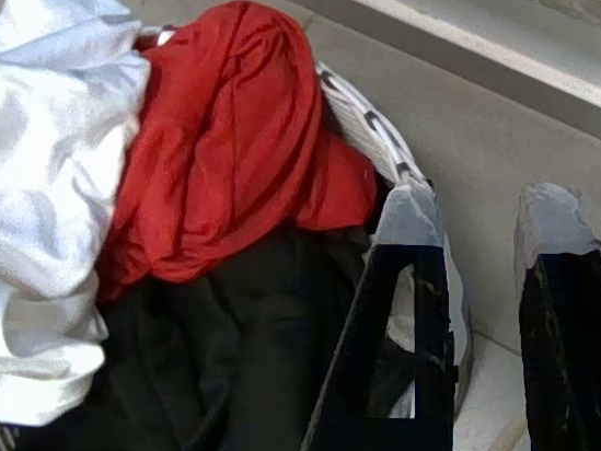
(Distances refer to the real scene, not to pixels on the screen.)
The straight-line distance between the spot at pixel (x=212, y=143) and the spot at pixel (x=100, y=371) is 15.1 centimeters.
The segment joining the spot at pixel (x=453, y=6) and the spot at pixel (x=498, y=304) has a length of 29.4 centimeters.
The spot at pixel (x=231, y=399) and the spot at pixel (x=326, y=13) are 52.1 centimeters apart.
